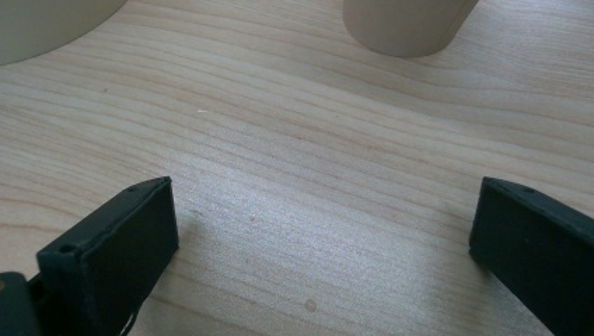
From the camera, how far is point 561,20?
0.14 m

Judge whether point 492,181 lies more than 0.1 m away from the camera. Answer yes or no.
No

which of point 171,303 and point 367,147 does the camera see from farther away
Point 367,147

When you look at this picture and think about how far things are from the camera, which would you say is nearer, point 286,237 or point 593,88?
Point 286,237

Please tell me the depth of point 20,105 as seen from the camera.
0.12 m

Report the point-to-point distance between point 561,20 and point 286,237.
0.16 m

